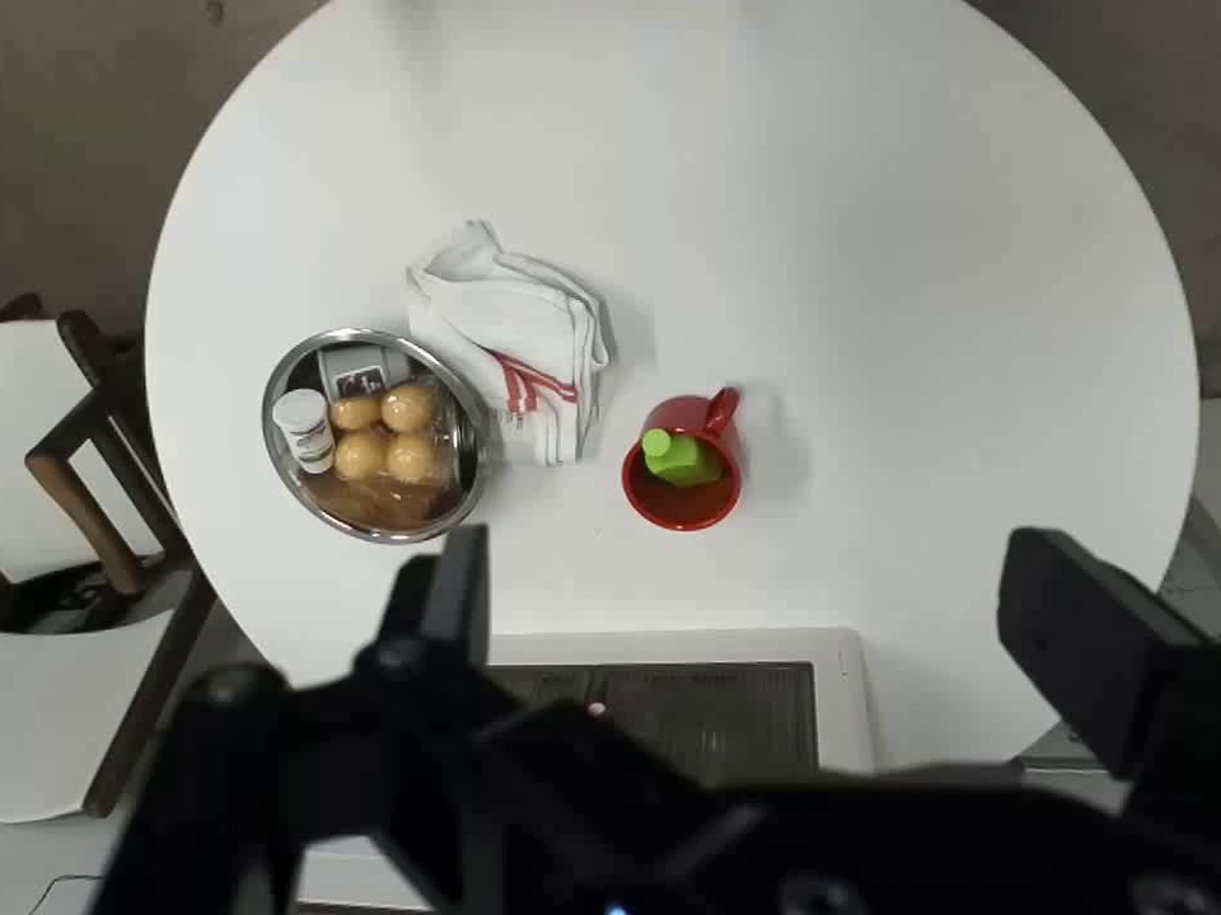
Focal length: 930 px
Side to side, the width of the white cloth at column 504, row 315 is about 12.4 cm.
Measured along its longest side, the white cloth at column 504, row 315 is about 19.5 cm.
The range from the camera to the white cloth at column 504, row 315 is 72.7 cm.
